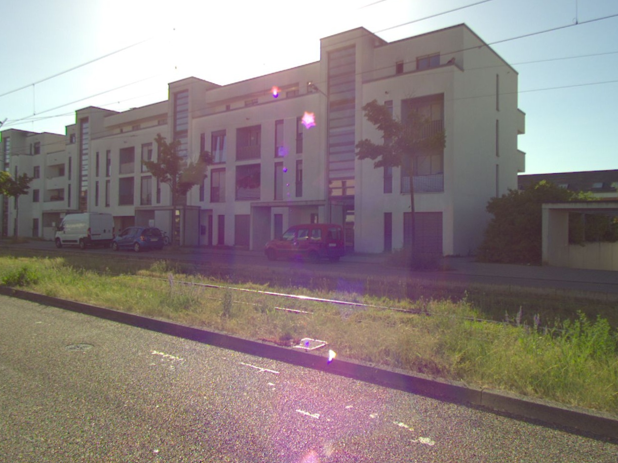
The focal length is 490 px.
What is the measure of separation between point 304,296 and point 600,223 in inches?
924

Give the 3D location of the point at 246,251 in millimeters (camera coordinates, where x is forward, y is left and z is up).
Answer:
(30246, 3847, -1194)

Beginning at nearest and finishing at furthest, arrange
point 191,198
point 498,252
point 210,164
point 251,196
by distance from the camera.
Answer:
point 498,252 < point 210,164 < point 251,196 < point 191,198

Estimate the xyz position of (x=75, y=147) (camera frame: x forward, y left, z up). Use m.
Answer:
(49.70, 24.21, 8.42)

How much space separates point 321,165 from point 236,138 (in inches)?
322

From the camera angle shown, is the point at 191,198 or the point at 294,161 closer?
the point at 294,161

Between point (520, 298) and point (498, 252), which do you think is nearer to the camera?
point (520, 298)

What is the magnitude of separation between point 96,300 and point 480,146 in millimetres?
25574

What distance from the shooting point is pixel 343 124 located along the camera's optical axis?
32551 millimetres

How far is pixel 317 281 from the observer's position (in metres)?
14.0

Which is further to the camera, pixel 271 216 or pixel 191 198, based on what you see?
pixel 191 198

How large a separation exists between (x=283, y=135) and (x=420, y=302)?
80.4 feet

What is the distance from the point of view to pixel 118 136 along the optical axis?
44762 mm

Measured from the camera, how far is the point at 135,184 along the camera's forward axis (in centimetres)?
4313

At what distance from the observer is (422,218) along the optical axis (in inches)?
1061

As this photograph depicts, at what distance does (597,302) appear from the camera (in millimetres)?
10710

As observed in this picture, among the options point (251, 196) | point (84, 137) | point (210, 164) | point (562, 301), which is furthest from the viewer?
point (84, 137)

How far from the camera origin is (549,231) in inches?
814

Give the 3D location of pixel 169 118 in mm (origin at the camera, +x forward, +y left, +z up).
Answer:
(40073, 11580, 9164)

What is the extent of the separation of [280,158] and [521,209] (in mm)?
15721

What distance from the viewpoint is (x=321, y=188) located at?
3071 centimetres

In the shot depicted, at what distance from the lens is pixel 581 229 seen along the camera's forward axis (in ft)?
79.0

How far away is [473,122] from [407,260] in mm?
12676
